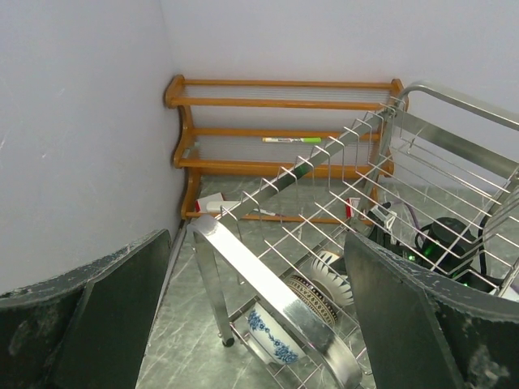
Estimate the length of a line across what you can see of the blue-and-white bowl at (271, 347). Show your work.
Actual size ≈ 9.3 cm
Edges: (248, 317), (289, 363)
Size in the image = √((289 − 248)² + (363 − 317)²) = 62 px
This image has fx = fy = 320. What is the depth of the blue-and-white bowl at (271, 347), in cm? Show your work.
Depth = focal length × actual size ÷ size in the image = 320 × 9.3 ÷ 62 = 48.0 cm
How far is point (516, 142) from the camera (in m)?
0.754
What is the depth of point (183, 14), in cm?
64.3
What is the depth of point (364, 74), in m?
0.691
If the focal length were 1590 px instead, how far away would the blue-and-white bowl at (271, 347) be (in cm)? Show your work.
Depth = focal length × actual size ÷ size in the image = 1590 × 9.3 ÷ 62 = 238.5 cm
